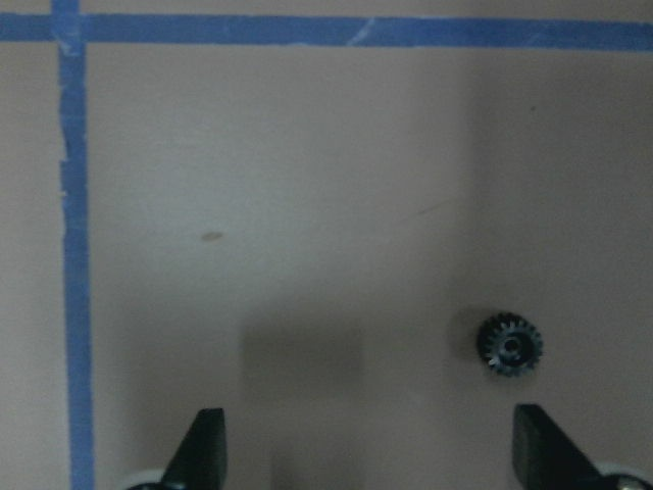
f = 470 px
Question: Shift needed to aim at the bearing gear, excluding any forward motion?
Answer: 0.055 metres to the right / 0.020 metres up

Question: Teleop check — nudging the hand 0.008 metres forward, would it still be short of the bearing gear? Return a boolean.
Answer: True

